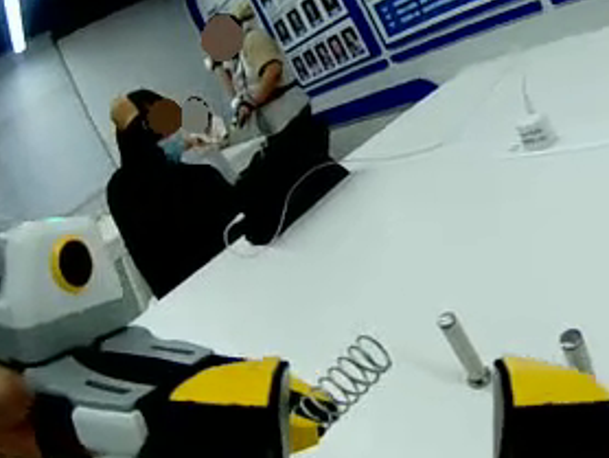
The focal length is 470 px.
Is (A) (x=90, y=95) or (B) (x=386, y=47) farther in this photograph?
(A) (x=90, y=95)

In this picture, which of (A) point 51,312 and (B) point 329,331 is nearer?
(A) point 51,312

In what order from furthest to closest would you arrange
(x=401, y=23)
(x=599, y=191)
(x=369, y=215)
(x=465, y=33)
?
(x=401, y=23) > (x=465, y=33) > (x=369, y=215) > (x=599, y=191)

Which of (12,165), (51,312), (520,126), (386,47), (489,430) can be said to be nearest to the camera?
(51,312)

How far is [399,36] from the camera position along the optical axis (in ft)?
9.082

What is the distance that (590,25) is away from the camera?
1.777 m

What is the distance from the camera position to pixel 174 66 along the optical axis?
457.9 cm

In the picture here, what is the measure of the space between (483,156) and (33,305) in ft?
1.836

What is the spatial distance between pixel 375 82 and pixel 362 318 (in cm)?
306.6

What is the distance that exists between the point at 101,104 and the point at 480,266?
15.016 ft

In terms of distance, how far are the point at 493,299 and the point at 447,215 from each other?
182 mm

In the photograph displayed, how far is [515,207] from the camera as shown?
16.91 inches

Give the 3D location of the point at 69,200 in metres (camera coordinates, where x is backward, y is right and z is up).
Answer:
(-4.049, -2.290, 0.174)

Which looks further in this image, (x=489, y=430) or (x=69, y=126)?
(x=69, y=126)

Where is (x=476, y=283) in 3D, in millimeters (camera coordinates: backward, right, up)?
(-365, 141, -49)

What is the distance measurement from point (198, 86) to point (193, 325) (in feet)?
14.797

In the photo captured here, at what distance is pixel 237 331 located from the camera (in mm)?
533

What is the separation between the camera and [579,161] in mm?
424

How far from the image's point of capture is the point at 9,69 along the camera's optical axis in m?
3.702

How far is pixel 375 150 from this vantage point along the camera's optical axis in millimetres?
919

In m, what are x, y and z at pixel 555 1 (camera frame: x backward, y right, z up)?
(-1.835, 1.230, 1.116)

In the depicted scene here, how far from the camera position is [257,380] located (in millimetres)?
99

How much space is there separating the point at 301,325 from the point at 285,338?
2.2 centimetres
